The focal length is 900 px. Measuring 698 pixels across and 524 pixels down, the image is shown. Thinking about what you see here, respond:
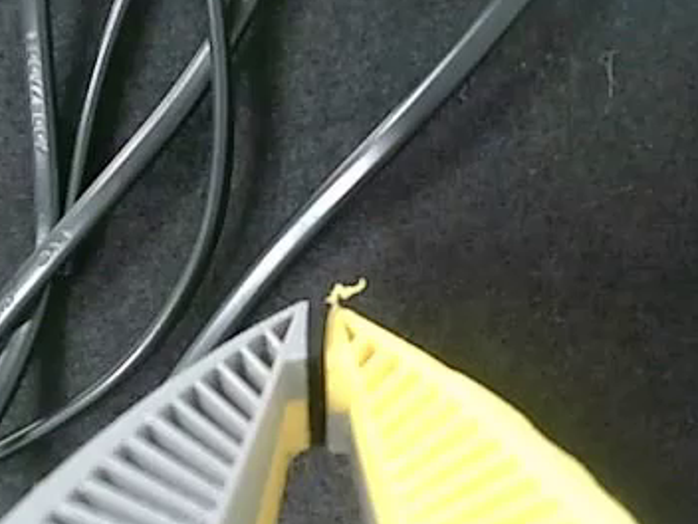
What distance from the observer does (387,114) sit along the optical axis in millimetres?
146

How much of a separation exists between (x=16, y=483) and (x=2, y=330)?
2.6 cm

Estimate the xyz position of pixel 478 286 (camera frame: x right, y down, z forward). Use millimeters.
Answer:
(20, 4, 142)

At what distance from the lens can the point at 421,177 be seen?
145 mm

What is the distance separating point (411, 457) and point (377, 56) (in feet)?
0.24

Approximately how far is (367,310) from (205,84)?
0.154 feet

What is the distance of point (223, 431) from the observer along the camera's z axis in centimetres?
10.6

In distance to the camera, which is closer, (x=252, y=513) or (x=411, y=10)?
(x=252, y=513)

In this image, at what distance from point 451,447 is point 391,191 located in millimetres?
54

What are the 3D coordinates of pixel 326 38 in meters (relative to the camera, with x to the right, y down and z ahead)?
(-0.004, -0.038, 0.149)

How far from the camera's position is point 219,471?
9.8cm

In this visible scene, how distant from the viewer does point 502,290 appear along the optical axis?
141 mm

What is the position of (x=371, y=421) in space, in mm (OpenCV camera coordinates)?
(3, 19, 108)

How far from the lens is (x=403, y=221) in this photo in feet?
0.48

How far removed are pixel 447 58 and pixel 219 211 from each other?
4.4cm

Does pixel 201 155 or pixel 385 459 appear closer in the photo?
pixel 385 459

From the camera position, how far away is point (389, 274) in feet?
0.48

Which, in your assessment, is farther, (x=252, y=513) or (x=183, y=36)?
(x=183, y=36)

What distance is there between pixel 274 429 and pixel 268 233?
0.161 feet

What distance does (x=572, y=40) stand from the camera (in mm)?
140

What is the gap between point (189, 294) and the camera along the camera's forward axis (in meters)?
0.15
